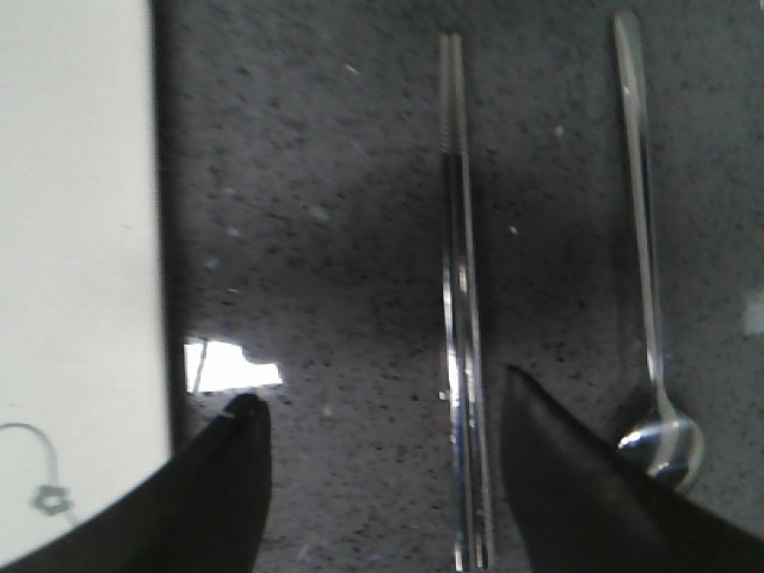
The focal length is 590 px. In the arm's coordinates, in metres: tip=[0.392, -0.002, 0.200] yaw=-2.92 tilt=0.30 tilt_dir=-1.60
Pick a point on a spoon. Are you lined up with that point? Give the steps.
Spoon: pixel (664, 444)
Spot straight below the gripper: (372, 347)
Gap right in the image ≈ 0.106 m
Gap up in the image ≈ -0.041 m
Image right, in the arm's axes = (cos(yaw), sin(yaw)) = (cos(-2.92), sin(-2.92)) = (-0.976, -0.220)
Image up, in the arm's axes = (-sin(yaw), cos(yaw)) = (0.220, -0.976)
Move = gap right × image right + gap up × image up = 0.106 × (-0.976, -0.220) + (-0.041) × (0.220, -0.976) = (-0.112, 0.017) m
New position = tip + move = (0.392, -0.002) + (-0.112, 0.017) = (0.280, 0.015) m
Length of the move = √((-0.112)² + 0.017²) = 0.113 m
Lined up (within 0.02 m)? 0.113 ≥ 0.02, so no
